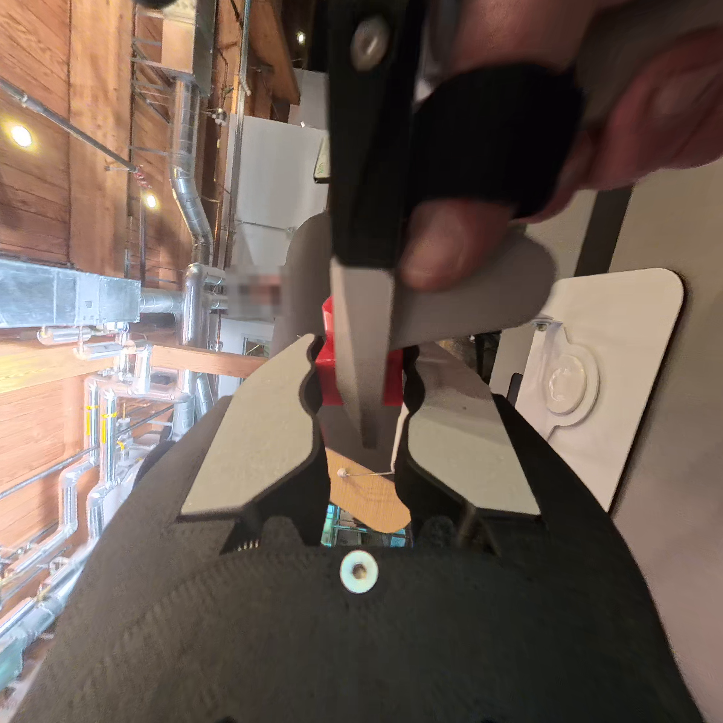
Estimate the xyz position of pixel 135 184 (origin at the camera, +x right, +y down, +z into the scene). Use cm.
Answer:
(-225.1, -176.3, 302.5)

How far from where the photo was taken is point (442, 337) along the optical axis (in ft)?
0.29

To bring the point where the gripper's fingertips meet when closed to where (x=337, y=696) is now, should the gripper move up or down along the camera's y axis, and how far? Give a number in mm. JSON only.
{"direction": "down", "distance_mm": 52}

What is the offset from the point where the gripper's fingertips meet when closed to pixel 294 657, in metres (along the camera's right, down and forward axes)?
(-0.010, 0.050, -0.102)

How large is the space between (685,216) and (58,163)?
3671mm

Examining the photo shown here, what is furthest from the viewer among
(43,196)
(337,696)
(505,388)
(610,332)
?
(43,196)

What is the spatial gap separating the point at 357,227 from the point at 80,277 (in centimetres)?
241.8

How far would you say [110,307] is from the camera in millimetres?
2036

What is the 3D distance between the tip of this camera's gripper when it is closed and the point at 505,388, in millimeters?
378

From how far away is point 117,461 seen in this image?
3122mm

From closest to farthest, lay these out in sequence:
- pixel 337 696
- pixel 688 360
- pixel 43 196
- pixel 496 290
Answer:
1. pixel 337 696
2. pixel 496 290
3. pixel 688 360
4. pixel 43 196

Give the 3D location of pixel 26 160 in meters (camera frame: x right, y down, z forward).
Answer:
(-2.377, -1.426, 2.152)

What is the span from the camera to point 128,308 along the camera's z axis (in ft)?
7.22

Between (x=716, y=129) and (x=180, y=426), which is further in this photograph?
(x=180, y=426)

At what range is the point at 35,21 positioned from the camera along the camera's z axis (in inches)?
81.26

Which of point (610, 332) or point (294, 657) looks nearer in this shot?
point (294, 657)

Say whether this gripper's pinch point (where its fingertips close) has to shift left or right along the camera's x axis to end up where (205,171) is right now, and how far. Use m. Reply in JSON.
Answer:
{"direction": "left", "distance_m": 1.831}

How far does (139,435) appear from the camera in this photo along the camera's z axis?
382.3 cm

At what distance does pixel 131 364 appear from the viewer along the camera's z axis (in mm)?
2678

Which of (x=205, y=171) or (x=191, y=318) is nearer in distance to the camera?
(x=191, y=318)

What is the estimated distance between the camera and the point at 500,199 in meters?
0.06

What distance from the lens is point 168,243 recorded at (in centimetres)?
368.0

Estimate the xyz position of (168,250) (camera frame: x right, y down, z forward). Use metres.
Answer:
(-2.350, -1.355, 3.694)

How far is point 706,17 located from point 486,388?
92 millimetres

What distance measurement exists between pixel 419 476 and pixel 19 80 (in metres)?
3.58

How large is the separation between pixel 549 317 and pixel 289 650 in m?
0.38

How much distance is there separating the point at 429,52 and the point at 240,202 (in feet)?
16.44
